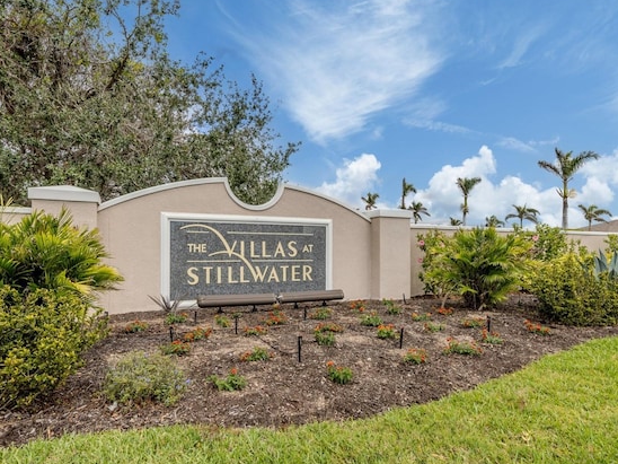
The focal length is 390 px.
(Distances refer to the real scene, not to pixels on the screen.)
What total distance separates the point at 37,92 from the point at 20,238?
938 centimetres

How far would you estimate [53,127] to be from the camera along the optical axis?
36.5ft

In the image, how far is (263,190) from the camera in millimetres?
14102

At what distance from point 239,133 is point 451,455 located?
41.8 ft

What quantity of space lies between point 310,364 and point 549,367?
111 inches

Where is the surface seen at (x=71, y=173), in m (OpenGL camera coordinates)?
(-6.43, 1.58, -10.47)

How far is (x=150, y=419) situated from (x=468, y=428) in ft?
8.67

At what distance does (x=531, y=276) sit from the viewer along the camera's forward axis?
7994 mm

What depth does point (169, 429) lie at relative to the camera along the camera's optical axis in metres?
3.05

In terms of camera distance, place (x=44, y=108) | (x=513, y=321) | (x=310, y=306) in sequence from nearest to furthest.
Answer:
(x=513, y=321) < (x=310, y=306) < (x=44, y=108)

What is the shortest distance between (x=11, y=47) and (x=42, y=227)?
1072 centimetres

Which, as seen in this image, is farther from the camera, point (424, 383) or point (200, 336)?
point (200, 336)

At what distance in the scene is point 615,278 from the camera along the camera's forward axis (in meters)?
7.23

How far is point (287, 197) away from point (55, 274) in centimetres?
522

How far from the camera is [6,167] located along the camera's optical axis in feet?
34.0

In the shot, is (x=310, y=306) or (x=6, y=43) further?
(x=6, y=43)

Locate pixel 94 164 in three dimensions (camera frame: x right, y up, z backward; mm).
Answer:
(-6311, 1982, -11370)

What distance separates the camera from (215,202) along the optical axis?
802 centimetres

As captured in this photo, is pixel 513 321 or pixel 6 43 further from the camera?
pixel 6 43

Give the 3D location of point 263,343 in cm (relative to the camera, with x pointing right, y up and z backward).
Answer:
(-63, -152, -530)

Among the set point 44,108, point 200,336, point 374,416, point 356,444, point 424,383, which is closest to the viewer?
point 356,444

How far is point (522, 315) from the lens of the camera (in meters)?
7.55

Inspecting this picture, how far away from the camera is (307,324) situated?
6532 millimetres
